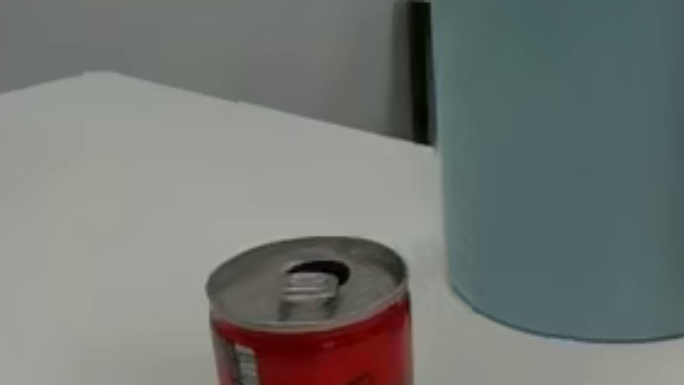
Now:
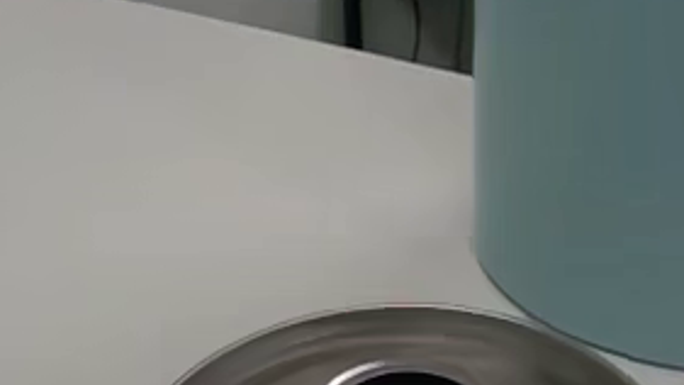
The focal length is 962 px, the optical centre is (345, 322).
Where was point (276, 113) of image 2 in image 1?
[320, 180]
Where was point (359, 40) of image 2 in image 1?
[423, 130]
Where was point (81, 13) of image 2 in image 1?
[182, 107]
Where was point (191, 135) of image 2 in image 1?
[258, 194]
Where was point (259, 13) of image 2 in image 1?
[333, 105]
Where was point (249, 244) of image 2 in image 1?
hidden
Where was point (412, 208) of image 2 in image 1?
[405, 243]
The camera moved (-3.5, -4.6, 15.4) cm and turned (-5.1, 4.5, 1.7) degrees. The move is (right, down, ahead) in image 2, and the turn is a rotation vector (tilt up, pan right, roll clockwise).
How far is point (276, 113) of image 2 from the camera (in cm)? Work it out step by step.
Match in image 1: (320, 180)
Lens distortion: small
With the camera's turn undone = (320, 180) rotated by (5.1, -4.5, -1.7) degrees = (237, 92)
Parallax in x = 237 - 276 = -39 px
Pixels from centre = 237 - 345 = -108 px
Depth = (focal length · move right - pixels from centre · move ahead) / parallax = (962 · (-3.5) - (-108) · 15.4) / (-39) = (-3367 - (-1663.2)) / (-39) = -1703.8 / (-39) = 43.7 cm
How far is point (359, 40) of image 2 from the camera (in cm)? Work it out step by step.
Match in image 1: (423, 130)
Lens distortion: small
With the camera's turn undone = (423, 130) rotated by (5.1, -4.5, -1.7) degrees = (341, 39)
Parallax in x = 341 - 359 = -18 px
Pixels from centre = 341 - 345 = -4 px
Depth = (focal length · move right - pixels from centre · move ahead) / parallax = (962 · (-3.5) - (-4) · 15.4) / (-18) = (-3367 - (-61.6)) / (-18) = -3305.4 / (-18) = 183.6 cm
